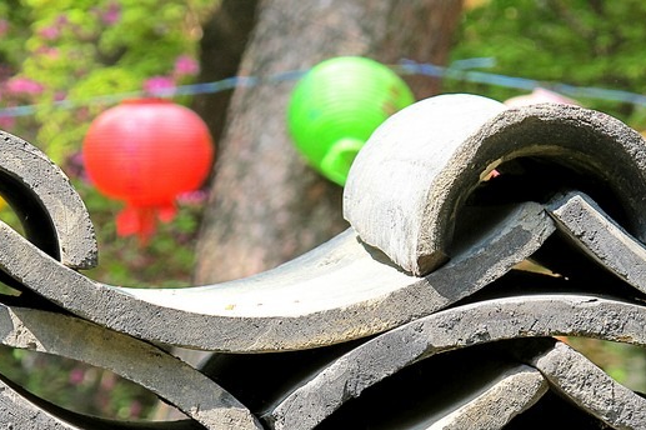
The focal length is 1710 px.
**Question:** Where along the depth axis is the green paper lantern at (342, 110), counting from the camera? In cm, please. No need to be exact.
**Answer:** 353 cm

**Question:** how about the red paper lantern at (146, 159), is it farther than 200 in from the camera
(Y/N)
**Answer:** N

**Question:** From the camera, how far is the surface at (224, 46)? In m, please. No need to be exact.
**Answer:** 5.13 m

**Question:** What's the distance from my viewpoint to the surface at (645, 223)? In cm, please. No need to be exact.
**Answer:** 187 cm

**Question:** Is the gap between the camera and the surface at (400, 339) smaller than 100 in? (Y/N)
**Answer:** Y

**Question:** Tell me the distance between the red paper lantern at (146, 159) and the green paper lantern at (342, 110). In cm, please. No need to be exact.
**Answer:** 57 cm

